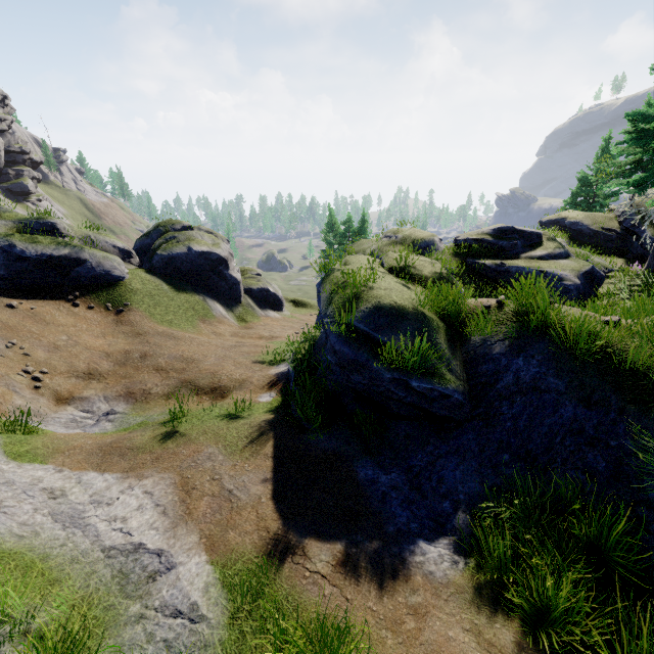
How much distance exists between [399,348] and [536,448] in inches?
109

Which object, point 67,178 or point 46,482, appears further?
point 67,178

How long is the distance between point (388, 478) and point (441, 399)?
1.83 m

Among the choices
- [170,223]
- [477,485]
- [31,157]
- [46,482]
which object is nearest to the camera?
[477,485]

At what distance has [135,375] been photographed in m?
11.9

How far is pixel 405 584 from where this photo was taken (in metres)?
4.43

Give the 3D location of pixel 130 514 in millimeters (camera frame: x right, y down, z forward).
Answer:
(-3374, 3217, 5609)

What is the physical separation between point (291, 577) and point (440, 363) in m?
4.29

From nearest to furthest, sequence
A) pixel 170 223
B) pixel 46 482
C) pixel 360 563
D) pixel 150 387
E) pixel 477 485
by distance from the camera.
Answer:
pixel 360 563
pixel 477 485
pixel 46 482
pixel 150 387
pixel 170 223

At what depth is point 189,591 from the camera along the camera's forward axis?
173 inches

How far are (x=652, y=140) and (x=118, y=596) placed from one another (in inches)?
875

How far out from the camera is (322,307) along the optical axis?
820 cm

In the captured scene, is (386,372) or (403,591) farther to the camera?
(386,372)

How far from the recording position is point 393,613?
4098 millimetres

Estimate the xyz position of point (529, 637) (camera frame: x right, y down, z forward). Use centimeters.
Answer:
(237, 363, 382)

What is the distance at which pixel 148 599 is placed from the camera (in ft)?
14.2

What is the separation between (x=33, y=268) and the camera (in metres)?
13.8

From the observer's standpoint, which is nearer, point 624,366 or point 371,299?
point 624,366

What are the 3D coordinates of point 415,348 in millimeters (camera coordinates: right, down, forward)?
(1693, 421, 6262)

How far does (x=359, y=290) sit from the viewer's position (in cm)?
773

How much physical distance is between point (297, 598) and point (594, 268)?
15119mm

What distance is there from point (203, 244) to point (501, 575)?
69.7 ft

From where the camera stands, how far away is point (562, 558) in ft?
14.0
